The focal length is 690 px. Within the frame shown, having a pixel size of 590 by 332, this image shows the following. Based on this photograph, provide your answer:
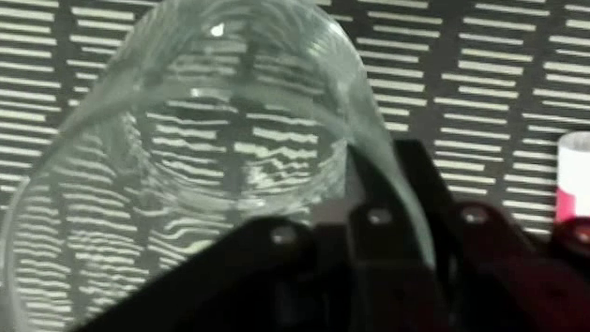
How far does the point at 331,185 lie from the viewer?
0.707ft

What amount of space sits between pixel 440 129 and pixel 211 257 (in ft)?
0.559

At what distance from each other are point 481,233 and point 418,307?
0.107 ft

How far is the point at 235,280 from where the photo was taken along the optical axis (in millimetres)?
108

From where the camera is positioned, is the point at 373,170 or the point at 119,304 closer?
the point at 119,304

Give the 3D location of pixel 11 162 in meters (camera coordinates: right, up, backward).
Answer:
(-0.115, 0.001, -0.276)

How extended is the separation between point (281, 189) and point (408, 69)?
0.241ft

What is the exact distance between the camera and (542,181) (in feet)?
0.908

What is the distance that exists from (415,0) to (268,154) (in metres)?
0.080

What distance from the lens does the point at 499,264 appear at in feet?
0.356

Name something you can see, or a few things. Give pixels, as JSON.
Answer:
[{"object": "glass cup", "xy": [220, 157]}]

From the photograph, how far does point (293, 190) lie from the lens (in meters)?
0.218

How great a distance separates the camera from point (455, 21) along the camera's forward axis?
24.6cm

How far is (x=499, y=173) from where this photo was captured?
0.276 meters

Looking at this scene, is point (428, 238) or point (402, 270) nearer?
point (402, 270)

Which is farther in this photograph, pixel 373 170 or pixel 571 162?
pixel 571 162

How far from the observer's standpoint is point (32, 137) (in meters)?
0.270

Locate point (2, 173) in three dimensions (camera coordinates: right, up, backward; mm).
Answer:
(-120, -3, -278)
